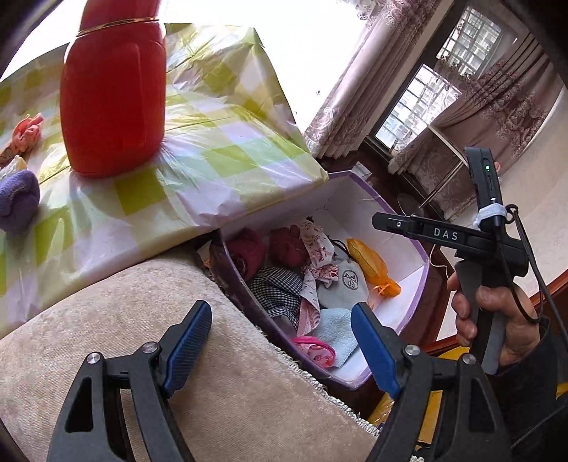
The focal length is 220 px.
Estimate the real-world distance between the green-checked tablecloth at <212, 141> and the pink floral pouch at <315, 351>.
roughly 29.9 centimetres
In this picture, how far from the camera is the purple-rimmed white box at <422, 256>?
roughly 35.2 centimetres
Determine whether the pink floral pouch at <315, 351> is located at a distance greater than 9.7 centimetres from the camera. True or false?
true
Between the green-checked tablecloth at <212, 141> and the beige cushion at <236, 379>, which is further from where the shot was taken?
the green-checked tablecloth
